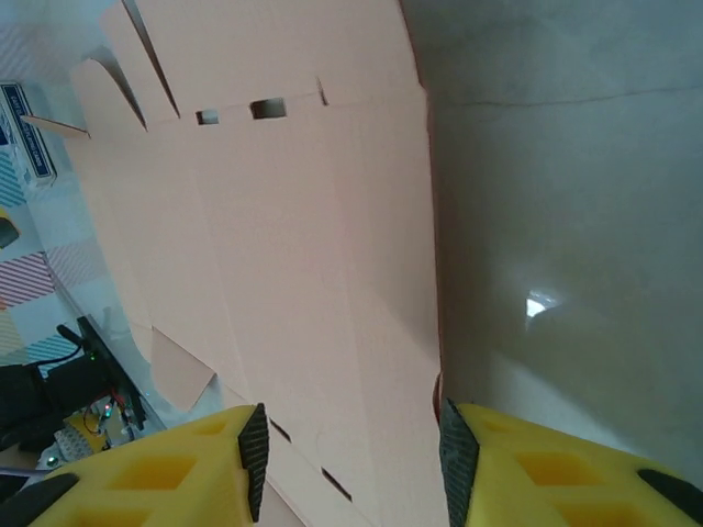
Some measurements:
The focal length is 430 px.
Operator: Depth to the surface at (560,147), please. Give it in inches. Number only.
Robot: 3.0
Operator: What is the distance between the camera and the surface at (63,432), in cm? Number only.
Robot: 66.1
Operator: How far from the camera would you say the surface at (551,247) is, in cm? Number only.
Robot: 8.3
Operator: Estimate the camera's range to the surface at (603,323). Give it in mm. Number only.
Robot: 81
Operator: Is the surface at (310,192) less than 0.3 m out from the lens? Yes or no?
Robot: Yes.
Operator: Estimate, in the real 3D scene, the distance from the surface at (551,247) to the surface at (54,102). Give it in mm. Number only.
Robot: 376
